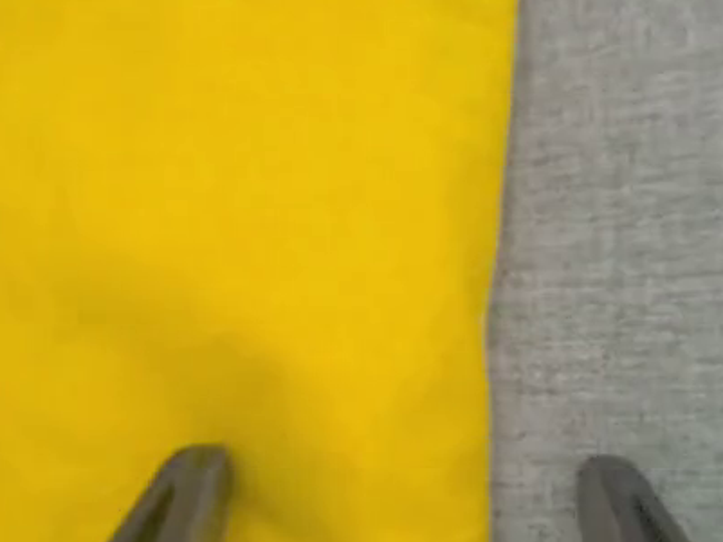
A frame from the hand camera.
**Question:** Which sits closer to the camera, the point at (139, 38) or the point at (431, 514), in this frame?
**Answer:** the point at (431, 514)

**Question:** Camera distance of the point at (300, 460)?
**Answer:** approximately 104 mm

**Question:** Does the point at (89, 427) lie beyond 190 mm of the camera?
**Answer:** no

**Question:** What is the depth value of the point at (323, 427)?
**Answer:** approximately 103 mm

